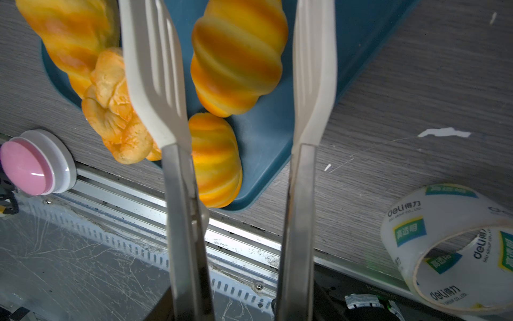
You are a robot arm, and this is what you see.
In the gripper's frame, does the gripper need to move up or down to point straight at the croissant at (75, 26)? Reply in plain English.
You'd move up.
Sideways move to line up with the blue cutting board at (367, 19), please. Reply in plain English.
0.089 metres right.
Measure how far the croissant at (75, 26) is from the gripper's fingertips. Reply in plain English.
Something like 0.203 metres.
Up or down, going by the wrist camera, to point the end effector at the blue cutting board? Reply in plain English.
Up.
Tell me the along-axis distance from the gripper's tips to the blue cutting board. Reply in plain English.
0.094 metres from the fingertips.
